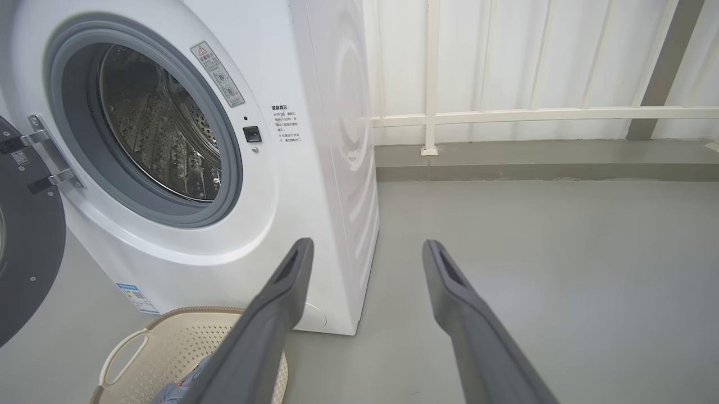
* **point (560, 372) or point (564, 44) in front:** point (560, 372)
* **point (560, 372) distance from point (625, 275):** 33.3 cm
* **greater camera distance (point (485, 120), point (417, 353)):** point (485, 120)
* **farther item, point (400, 106) vs point (212, 271):** point (400, 106)
* **spatial distance point (400, 106) to point (564, 44):** 58.0 cm
